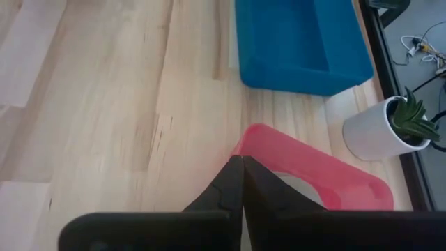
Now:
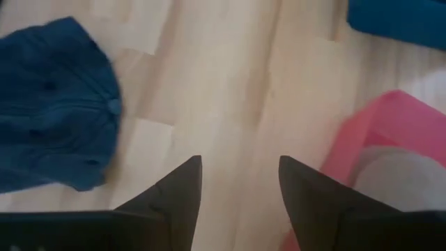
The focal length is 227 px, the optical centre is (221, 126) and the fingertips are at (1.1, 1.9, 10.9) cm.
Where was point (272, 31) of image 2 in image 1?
[159, 73]
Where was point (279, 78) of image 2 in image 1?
[168, 118]
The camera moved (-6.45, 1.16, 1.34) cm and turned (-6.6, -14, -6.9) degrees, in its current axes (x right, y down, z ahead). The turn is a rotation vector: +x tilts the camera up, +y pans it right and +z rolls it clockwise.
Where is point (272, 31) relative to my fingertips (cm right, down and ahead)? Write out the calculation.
In image 1: (159, 73)
Lens distortion: small
Without the rotation = (159, 73) rotated by (6.6, 14, 6.9) degrees = (223, 43)
Parallax in x = 223 - 272 = -49 px
Pixels from centre = 223 - 221 = 2 px
Depth = (focal length * move right - pixels from centre * move ahead) / parallax = (227 * (-6.45) - 2 * 1.34) / (-49) = (-1464.15 - 2.68) / (-49) = -1466.83 / (-49) = 29.9 cm
Right of the camera = (x - centre x) * depth / focal length = (272 - 221) * 29.9 / 227 = 6.7 cm
Down from the camera = (y - centre y) * depth / focal length = (31 - 126) * 29.9 / 227 = -12.5 cm
Offset = (right, down, depth) - fingertips = (6.7, -12.5, 29.9) - (1.1, 1.9, 10.9) = (5.6, -14.4, 19.0) cm
Between the fingers? no
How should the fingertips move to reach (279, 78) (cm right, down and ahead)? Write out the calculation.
In image 1: (168, 118)
Lens distortion: small
Without the rotation = (168, 118) rotated by (6.6, 14, 6.9) degrees = (227, 89)
Parallax in x = 227 - 279 = -52 px
Pixels from centre = 227 - 221 = 6 px
Depth = (focal length * move right - pixels from centre * move ahead) / parallax = (227 * (-6.45) - 6 * 1.34) / (-52) = (-1464.15 - 8.04) / (-52) = -1472.19 / (-52) = 28.3 cm
Right of the camera = (x - centre x) * depth / focal length = (279 - 221) * 28.3 / 227 = 7.2 cm
Down from the camera = (y - centre y) * depth / focal length = (78 - 126) * 28.3 / 227 = -6.0 cm
Offset = (right, down, depth) - fingertips = (7.2, -6.0, 28.3) - (1.1, 1.9, 10.9) = (6.1, -7.9, 17.4) cm
Between the fingers? no
